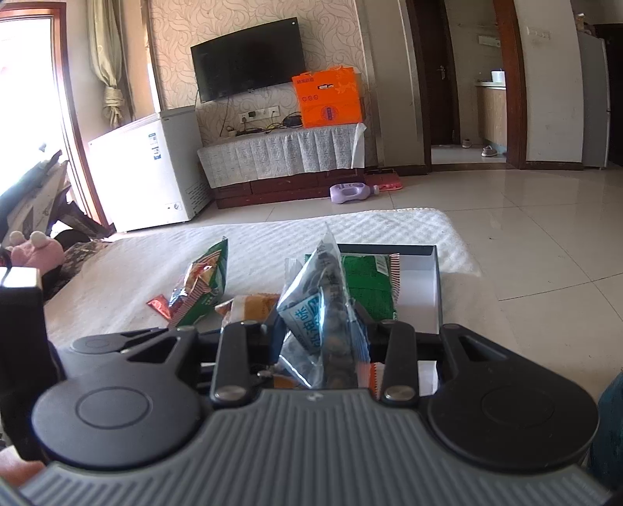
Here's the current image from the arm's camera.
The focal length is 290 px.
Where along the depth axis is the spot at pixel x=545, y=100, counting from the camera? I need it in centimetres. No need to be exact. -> About 173 centimetres.
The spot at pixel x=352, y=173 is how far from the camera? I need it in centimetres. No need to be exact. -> Roughly 194 centimetres.
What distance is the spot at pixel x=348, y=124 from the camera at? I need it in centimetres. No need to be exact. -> 176 centimetres, roughly.
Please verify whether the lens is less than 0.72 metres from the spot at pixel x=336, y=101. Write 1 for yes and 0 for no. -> 0
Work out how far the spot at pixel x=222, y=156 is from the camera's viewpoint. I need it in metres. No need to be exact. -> The depth is 1.97 metres.
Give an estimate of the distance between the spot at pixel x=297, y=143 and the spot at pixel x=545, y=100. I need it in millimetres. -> 2250 millimetres
